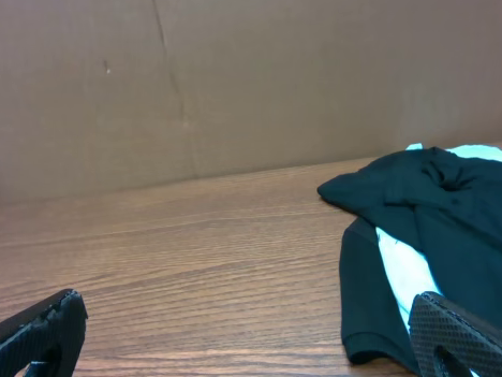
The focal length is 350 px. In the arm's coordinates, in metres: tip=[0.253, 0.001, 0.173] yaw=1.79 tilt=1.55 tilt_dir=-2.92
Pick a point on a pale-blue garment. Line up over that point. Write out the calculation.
Pale-blue garment: pixel (411, 279)
Spot straight below the gripper: below the image
Offset right in the image ≈ 0.131 m
Offset up in the image ≈ 0.187 m
Image right, in the arm's axes = (cos(yaw), sin(yaw)) = (cos(1.79), sin(1.79)) = (-0.217, 0.976)
Image up, in the arm's axes = (-sin(yaw), cos(yaw)) = (-0.976, -0.217)
Move = offset right · image right + offset up · image up = 0.131 · (-0.217, 0.976) + 0.187 · (-0.976, -0.217) = (-0.211, 0.087) m
Goal = tip + move = (0.253, 0.001) + (-0.211, 0.087) = (0.042, 0.088) m
Distance to move = √((-0.211)² + 0.087²) = 0.228 m
Lined up before moving (within 0.02 m)? 0.228 ≥ 0.02, so no
